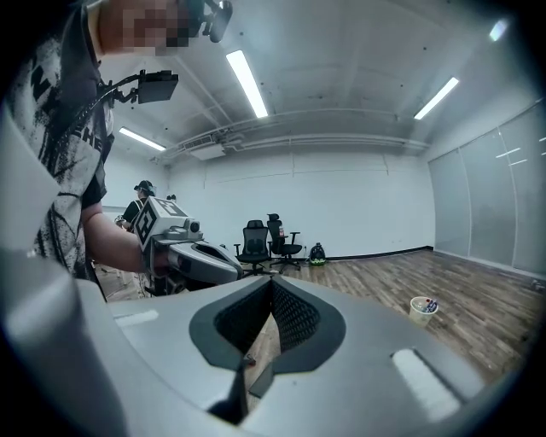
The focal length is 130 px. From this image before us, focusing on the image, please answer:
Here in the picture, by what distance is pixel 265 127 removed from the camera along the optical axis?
2.913m

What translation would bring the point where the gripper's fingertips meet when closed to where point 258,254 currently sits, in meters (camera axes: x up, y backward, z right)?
(-0.698, -2.118, -0.272)

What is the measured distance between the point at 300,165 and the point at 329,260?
95.10 inches

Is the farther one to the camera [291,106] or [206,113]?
[291,106]

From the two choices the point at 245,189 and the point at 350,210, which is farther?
the point at 245,189

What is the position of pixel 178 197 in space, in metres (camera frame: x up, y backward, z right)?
(0.513, -3.828, -3.249)

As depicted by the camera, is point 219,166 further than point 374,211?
Yes

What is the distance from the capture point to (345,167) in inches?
111.93

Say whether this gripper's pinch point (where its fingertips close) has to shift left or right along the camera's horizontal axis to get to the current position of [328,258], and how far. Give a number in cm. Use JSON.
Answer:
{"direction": "right", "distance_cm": 130.4}

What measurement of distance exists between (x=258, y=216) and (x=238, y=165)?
5.096 feet

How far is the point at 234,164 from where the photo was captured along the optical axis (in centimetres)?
344.0

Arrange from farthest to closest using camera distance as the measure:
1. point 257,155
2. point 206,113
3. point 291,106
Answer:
point 257,155
point 291,106
point 206,113

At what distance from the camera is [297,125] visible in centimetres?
289.2

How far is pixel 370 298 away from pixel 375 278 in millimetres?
623

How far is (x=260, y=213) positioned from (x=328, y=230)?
1.693 m

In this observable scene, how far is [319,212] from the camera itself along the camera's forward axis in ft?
9.585

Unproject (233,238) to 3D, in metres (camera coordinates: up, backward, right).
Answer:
(-0.689, -3.308, -1.073)

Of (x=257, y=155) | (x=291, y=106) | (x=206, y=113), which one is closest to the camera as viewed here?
(x=206, y=113)

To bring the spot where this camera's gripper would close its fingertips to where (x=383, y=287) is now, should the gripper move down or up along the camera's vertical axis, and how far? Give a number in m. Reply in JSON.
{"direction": "down", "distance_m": 1.025}

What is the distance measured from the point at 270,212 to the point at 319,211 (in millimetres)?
1184

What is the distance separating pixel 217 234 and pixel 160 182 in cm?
298.2

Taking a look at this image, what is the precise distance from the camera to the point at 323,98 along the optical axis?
7.459 feet

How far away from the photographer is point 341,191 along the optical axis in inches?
111.64

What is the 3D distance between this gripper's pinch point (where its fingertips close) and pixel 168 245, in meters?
0.141

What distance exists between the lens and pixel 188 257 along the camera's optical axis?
0.141m

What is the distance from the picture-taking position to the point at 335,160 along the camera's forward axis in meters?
2.899

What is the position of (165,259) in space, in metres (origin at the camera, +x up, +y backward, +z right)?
(-0.065, -0.143, -0.152)
